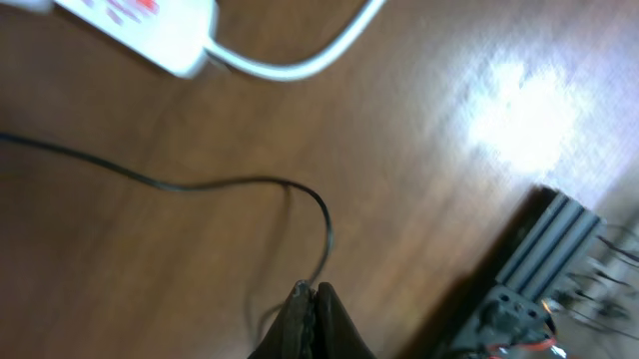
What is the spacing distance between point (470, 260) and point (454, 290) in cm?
3.5

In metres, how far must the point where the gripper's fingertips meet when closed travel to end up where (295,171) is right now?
0.202

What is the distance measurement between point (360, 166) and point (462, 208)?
0.359 feet

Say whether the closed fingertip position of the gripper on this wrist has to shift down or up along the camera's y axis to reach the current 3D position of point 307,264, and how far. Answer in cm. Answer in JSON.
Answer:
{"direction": "down", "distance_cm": 4.8}

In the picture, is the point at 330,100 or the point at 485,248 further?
the point at 485,248

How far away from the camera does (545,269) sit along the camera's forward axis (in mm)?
307

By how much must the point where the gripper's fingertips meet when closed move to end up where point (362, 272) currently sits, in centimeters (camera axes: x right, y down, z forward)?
(4.6, 5.8, 22.3)

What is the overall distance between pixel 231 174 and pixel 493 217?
25.4 centimetres

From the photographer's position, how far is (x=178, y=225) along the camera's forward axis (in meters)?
0.296

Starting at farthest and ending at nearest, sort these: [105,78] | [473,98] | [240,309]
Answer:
[240,309] > [473,98] > [105,78]

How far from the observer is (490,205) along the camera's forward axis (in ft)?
1.024

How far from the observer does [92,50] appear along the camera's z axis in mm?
261

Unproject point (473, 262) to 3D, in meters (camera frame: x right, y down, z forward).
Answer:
(0.158, 0.085, 0.324)

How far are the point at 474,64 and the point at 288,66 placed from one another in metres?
0.163

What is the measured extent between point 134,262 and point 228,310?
0.325 ft

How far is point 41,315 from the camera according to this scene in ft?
1.006

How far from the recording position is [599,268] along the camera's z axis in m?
0.327

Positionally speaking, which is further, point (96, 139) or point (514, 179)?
point (514, 179)

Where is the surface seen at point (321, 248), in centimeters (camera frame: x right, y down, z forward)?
(0.5, 6.7, 31.0)

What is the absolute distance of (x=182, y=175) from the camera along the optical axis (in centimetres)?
28.6

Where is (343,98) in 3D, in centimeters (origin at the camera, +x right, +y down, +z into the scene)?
(2.4, -7.0, 28.1)

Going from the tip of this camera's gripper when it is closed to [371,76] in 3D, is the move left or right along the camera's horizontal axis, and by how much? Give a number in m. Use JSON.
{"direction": "right", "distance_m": 0.048}

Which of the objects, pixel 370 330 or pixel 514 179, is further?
pixel 370 330

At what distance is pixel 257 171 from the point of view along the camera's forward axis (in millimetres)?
290

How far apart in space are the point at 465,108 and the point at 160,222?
0.969ft

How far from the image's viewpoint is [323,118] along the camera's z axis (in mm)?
284

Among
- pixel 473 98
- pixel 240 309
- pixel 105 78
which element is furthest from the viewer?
pixel 240 309
